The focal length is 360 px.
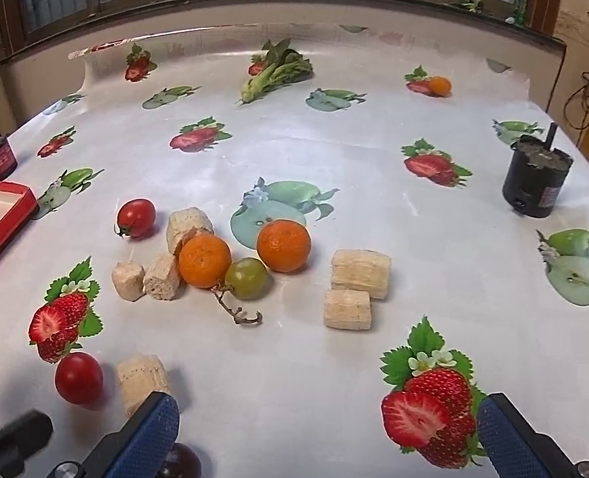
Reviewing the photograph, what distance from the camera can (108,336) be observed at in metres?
0.212

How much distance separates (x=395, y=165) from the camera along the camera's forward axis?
0.347 metres

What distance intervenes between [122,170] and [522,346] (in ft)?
1.347

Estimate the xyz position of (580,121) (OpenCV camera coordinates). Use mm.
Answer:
(1109, -528, 1035)

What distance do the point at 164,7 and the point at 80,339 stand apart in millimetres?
1519

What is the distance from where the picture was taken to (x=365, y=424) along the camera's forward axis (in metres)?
0.168

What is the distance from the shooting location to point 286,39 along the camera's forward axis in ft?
1.764

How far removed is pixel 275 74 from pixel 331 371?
452mm

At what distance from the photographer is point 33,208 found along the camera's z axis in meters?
0.316

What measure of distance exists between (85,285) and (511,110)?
0.616 meters

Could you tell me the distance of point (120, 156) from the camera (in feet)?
1.275

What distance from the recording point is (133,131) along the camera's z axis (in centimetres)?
43.6

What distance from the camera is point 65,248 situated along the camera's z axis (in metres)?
0.278

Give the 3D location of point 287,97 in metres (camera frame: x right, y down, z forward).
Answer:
(-0.013, -0.203, 0.481)

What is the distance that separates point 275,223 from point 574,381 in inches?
9.24

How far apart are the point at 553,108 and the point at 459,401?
143.2cm

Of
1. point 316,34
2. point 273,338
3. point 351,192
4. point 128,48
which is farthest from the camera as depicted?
point 128,48

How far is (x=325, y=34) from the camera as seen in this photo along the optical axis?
53.7 cm

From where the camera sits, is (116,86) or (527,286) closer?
(527,286)

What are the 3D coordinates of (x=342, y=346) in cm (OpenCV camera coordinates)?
(2.8, 6.4, 20.3)

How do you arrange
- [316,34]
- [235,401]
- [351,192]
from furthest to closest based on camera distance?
[316,34], [351,192], [235,401]

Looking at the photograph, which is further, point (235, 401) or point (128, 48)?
point (128, 48)
